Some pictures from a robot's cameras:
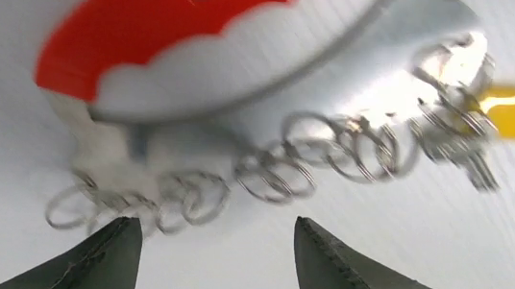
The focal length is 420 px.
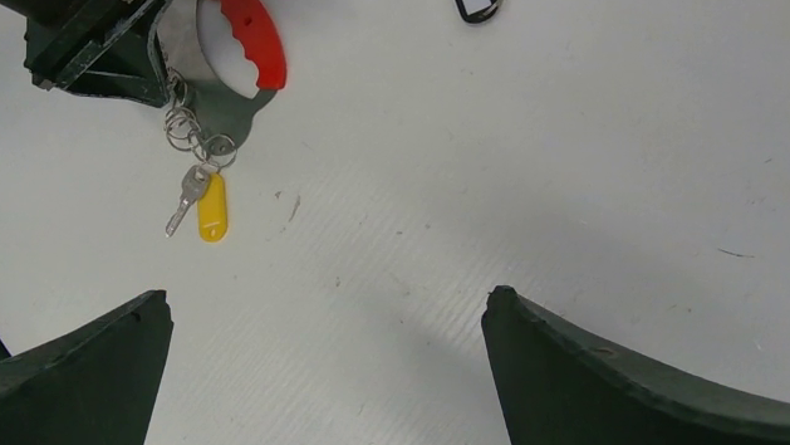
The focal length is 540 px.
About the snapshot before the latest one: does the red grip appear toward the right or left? Left
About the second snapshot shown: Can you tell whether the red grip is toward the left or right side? Left
